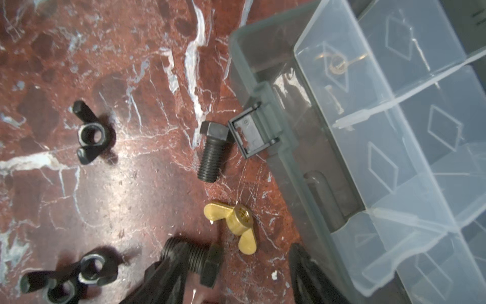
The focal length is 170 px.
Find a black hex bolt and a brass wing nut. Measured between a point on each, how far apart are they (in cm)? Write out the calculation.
Black hex bolt: at (216, 132), depth ~ 11.8 cm
Brass wing nut: at (238, 215), depth ~ 12.2 cm
Gap in the image plane ~ 5.7 cm
Depth gap = 12.2 - 11.8 = 0.4 cm
Straight-line distance = sqrt(gap in the image plane**2 + depth gap**2) = sqrt(5.7**2 + 0.4**2) = 5.7 cm
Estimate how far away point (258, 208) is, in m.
0.14
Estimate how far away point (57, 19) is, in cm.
13.4
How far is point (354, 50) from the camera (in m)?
0.10
